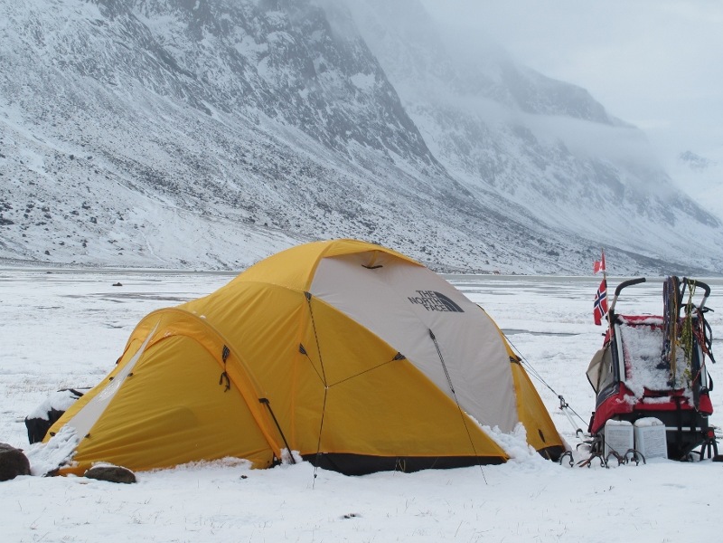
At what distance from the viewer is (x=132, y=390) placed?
711 cm

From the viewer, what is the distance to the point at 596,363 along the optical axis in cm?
805

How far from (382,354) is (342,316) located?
2.03 ft

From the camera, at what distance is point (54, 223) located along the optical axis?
73.0m

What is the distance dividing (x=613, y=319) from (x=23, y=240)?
233ft

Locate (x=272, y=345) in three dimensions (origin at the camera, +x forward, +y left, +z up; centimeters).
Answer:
(739, 96, -80)

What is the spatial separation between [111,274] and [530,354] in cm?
4638

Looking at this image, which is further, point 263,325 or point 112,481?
point 263,325

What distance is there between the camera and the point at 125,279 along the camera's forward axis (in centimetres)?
4866

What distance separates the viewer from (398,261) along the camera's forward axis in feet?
29.0

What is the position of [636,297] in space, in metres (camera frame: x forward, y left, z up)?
(43.53, -17.49, -1.64)

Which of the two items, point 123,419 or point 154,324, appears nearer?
point 123,419

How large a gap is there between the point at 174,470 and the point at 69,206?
3012 inches

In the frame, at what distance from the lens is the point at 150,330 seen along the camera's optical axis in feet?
26.8

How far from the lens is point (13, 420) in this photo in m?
8.73

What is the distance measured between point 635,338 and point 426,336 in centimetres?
234

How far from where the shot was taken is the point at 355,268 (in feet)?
27.5

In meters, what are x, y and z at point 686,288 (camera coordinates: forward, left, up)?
(8.21, -3.89, -0.20)

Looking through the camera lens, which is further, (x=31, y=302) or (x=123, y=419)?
(x=31, y=302)

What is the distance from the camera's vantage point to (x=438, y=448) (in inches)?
280

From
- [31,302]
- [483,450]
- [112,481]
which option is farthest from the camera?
[31,302]

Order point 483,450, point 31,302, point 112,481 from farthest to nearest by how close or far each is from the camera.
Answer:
1. point 31,302
2. point 483,450
3. point 112,481

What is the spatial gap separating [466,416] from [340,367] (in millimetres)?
1449
